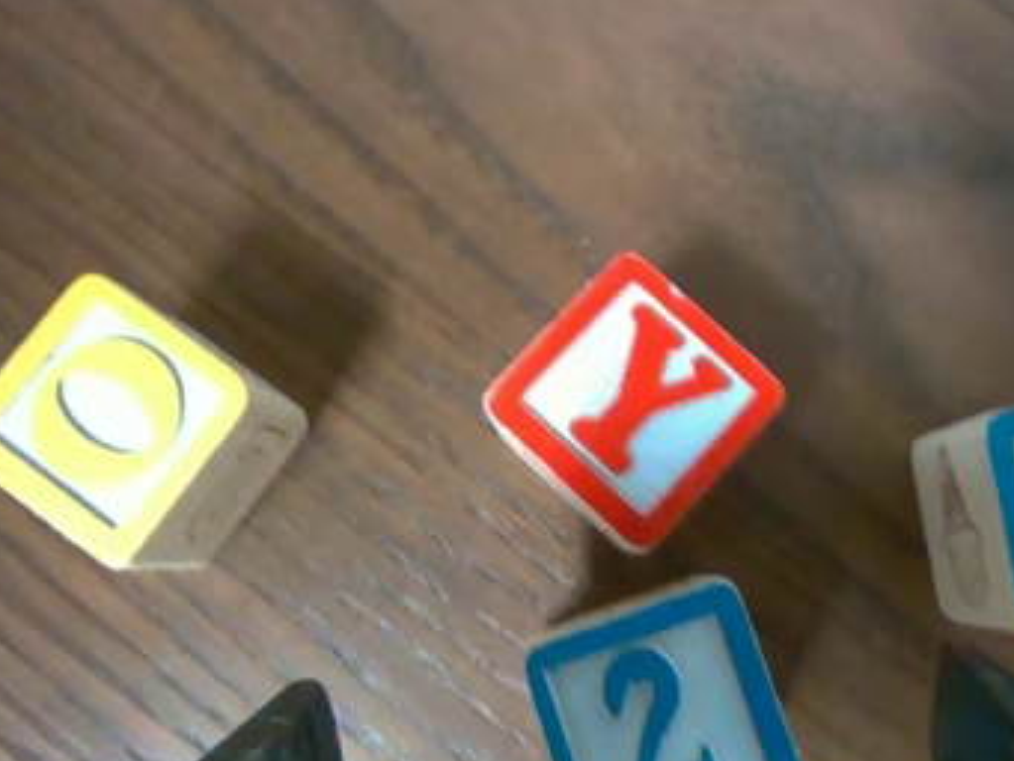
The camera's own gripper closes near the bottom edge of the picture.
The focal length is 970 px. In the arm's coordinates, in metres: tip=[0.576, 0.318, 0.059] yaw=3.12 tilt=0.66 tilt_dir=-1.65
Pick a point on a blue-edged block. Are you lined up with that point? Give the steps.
Blue-edged block: pixel (655, 691)
Going straight down, the gripper lands at: (599, 727)
Offset right in the image ≈ 0.007 m
Offset up in the image ≈ 0.005 m
Image right, in the arm's axes = (cos(yaw), sin(yaw)) = (cos(3.12), sin(3.12)) = (-1.000, 0.022)
Image up, in the arm's axes = (-sin(yaw), cos(yaw)) = (-0.022, -1.000)
Move = offset right · image right + offset up · image up = 0.007 · (-1.000, 0.022) + 0.005 · (-0.022, -1.000) = (-0.007, -0.005) m
New position = tip + move = (0.576, 0.318) + (-0.007, -0.005) = (0.569, 0.313) m
Distance to move = √((-0.007)² + (-0.005)²) = 0.009 m
Lined up (within 0.02 m)? 0.009 < 0.02, so yes
